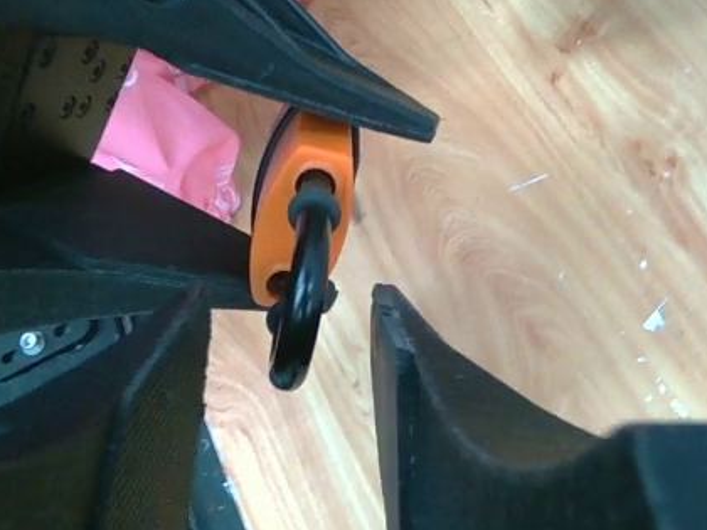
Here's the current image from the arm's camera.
**Question:** Any idea how far point (98,17) is from the shackle at (297,312) (cm)? Roughly is fine.
**Answer:** Approximately 6 centimetres.

**Question:** Of point (9,295) and point (98,17), which lies nearer to the camera?
**Answer:** Point (98,17).

**Question:** Please report the distance between the lens and the shackle at (297,312). Report lengths in cm. Roughly is fine.
**Answer:** Approximately 13 centimetres.

**Question:** how far is it point (379,206) to point (411,392)
Report lengths in cm. Roughly is fine.
**Answer:** Approximately 32 centimetres.

**Question:** Relative to the camera, is point (379,206) farther off than point (56,514)? (yes/no)
**Answer:** Yes.

**Question:** closest to cam between point (433,295) and point (411,392)?
**Answer:** Point (411,392).

**Question:** How far from the camera would you say point (620,36) is (cm)? Roughly is fine.
**Answer:** Approximately 41 centimetres.

**Question:** What is the true 3D distance from point (9,295) to point (433,295) (cm)? Roughly is fine.
**Answer:** Approximately 27 centimetres.

